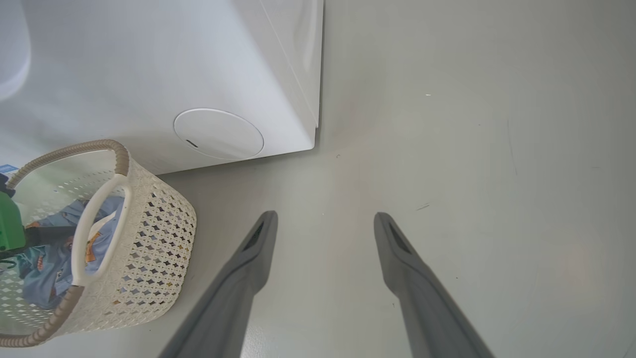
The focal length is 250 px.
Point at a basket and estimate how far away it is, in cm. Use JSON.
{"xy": [118, 297], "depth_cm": 23.5}
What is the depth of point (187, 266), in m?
0.330
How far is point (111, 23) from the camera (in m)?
0.173
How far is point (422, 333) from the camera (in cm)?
6.0
